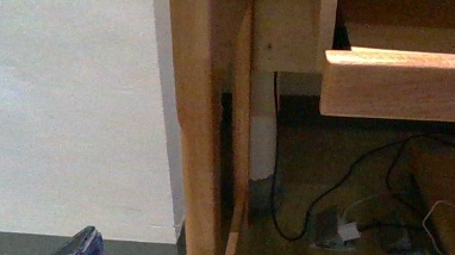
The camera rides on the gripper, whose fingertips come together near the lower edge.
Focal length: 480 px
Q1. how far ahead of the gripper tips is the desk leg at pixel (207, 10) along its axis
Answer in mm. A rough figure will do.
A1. 342mm from the fingertips.

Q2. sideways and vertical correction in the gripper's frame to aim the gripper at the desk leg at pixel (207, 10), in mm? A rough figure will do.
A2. In the gripper frame, pointing the fingers straight at the desk leg at pixel (207, 10) calls for a shift of 44mm to the left and 33mm down.

